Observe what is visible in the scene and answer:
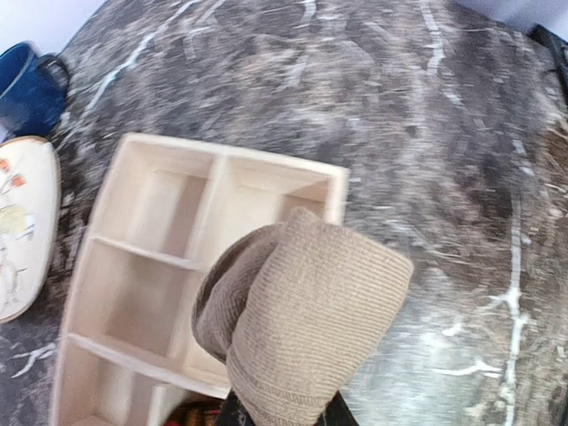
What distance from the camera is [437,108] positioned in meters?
0.264

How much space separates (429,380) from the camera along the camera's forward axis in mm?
191

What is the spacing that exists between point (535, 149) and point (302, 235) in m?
0.346

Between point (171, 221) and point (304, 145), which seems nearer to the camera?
point (171, 221)

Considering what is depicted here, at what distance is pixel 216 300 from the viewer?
0.086m

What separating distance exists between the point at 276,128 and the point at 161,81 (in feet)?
0.455

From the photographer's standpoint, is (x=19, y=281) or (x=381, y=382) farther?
(x=19, y=281)

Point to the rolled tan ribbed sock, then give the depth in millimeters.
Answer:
[302,328], 64 millimeters

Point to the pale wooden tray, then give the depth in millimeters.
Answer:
(232, 154), 192 millimeters

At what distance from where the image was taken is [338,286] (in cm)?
6.6

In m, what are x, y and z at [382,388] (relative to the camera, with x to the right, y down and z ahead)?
(0.033, 0.054, 0.080)

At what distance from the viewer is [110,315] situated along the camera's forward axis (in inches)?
7.85

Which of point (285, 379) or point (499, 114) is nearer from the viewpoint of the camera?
point (285, 379)

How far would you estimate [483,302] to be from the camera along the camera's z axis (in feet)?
0.680

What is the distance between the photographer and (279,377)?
61mm

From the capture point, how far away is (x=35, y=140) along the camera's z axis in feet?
0.783

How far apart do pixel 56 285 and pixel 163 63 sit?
0.252m

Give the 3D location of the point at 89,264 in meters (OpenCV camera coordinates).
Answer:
(-0.123, 0.033, 0.172)
